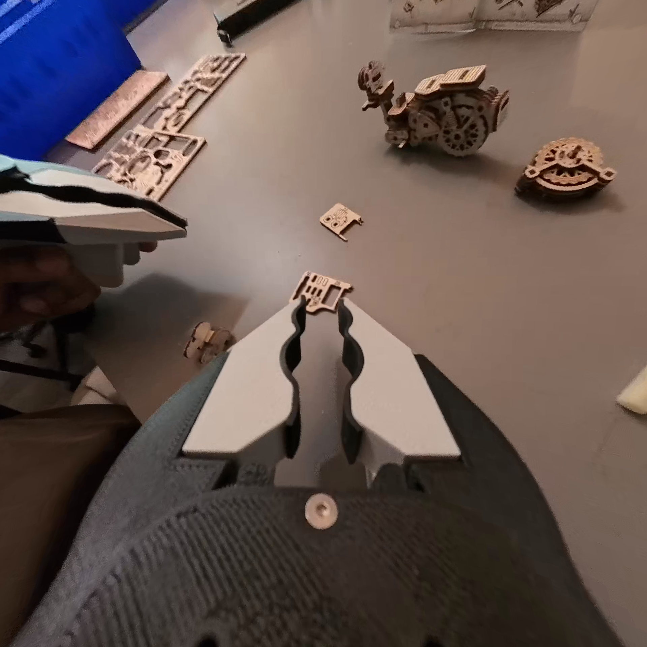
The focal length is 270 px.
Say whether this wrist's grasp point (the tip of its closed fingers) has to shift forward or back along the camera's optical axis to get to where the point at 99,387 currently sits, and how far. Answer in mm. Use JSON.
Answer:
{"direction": "forward", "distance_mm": 162}

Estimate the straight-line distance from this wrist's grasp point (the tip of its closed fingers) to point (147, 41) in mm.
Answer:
721

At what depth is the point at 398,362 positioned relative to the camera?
0.090m

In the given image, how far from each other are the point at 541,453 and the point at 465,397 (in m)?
0.084

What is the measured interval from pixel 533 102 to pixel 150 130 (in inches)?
16.77

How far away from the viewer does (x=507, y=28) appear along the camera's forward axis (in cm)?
24.9

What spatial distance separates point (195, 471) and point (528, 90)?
1.073 feet

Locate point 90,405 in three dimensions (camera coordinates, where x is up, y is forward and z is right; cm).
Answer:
(-6.7, 22.1, -18.9)

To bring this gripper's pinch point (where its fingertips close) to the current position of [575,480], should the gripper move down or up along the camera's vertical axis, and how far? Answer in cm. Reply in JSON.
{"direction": "down", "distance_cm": 8.2}

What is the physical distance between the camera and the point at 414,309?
0.169m

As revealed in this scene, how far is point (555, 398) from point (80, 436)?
0.956 ft

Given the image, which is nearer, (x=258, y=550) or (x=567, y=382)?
(x=258, y=550)

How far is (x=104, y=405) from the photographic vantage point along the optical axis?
8.66 inches

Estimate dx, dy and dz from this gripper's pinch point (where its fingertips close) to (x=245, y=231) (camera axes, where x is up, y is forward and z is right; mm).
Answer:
(66, 85, -69)

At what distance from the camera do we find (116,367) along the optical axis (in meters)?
0.215

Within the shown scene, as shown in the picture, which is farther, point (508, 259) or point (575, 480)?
point (508, 259)

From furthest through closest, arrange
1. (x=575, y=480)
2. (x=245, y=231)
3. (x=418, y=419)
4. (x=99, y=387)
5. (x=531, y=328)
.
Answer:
(x=99, y=387), (x=245, y=231), (x=531, y=328), (x=575, y=480), (x=418, y=419)

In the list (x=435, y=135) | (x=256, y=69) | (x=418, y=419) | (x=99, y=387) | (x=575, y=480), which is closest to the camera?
(x=418, y=419)

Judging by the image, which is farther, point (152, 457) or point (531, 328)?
point (531, 328)

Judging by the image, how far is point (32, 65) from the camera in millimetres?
375

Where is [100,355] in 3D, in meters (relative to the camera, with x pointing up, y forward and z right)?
(-0.026, 0.225, -0.184)

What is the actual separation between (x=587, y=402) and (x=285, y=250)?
0.203 m

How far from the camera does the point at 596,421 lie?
0.405 feet

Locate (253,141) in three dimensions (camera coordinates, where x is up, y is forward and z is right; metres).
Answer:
(0.195, 0.290, -0.075)

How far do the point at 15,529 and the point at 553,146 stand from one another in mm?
371

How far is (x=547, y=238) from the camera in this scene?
0.537 ft

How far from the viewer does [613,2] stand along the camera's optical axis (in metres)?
0.228
